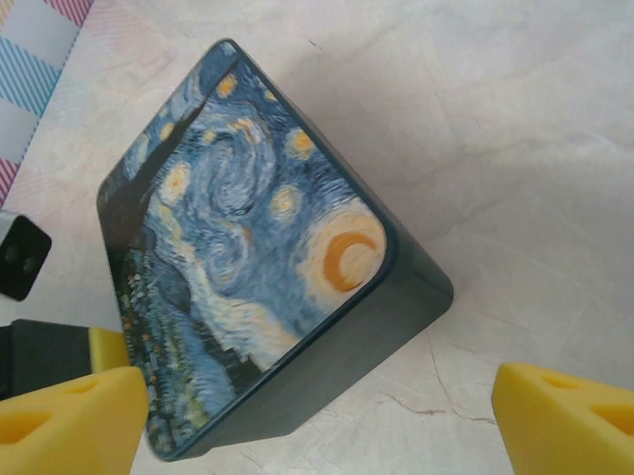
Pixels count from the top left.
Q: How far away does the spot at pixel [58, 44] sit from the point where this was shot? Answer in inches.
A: 25.9
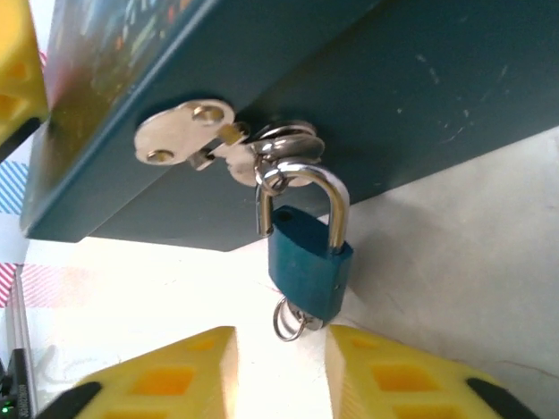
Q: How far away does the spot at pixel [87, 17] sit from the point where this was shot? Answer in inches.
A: 3.3
